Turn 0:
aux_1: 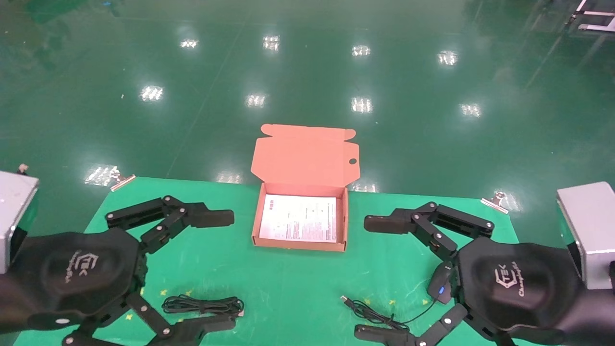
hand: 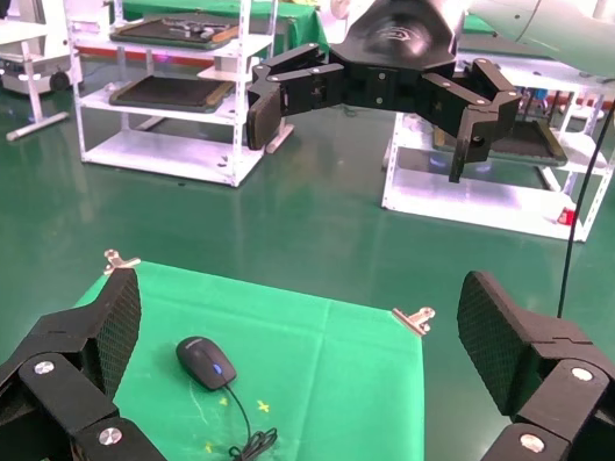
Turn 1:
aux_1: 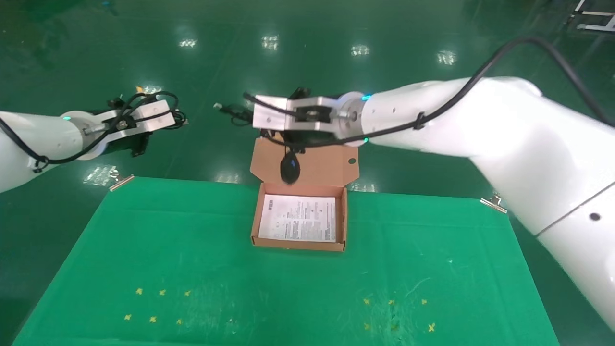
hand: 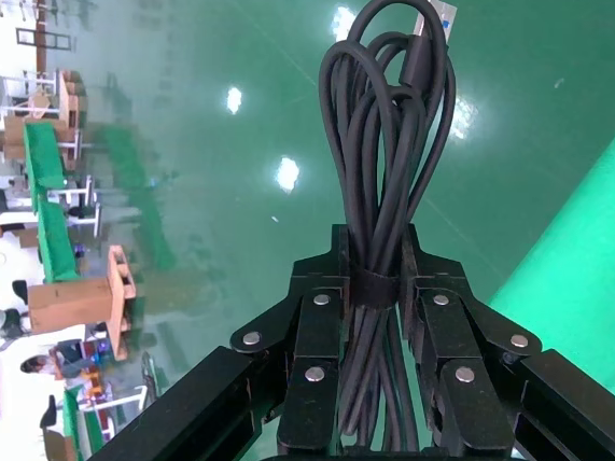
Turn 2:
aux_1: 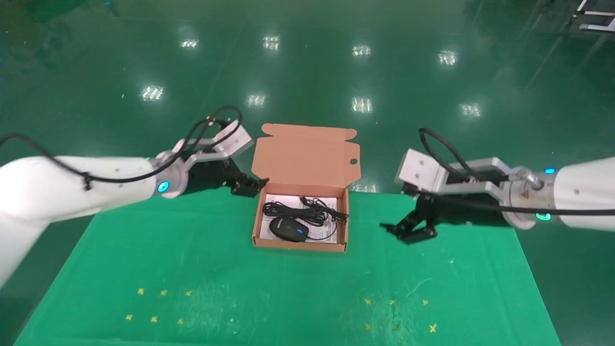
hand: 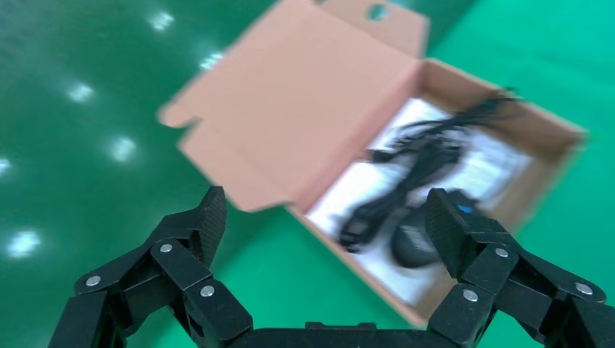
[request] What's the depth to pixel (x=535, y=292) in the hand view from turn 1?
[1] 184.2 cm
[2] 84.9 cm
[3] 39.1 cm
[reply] [3]
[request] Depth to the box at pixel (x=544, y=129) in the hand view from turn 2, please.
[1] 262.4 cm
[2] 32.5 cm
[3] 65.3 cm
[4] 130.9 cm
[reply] [2]
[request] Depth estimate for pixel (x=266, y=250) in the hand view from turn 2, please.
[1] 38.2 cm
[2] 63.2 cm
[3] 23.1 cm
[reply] [1]
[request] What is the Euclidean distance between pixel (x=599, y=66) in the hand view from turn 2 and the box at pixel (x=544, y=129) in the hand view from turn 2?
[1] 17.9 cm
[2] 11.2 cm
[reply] [2]
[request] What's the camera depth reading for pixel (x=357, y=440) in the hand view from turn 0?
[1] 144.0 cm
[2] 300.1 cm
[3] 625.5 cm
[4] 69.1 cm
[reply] [4]
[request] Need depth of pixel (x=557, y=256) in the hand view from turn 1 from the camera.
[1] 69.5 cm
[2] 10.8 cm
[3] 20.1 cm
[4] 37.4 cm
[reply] [4]
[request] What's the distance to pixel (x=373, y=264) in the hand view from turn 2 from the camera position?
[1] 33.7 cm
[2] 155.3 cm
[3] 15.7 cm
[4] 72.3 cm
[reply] [1]
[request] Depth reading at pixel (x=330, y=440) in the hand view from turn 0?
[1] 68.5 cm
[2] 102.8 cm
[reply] [1]
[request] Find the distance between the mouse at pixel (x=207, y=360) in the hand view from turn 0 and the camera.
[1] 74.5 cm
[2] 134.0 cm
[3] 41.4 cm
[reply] [1]
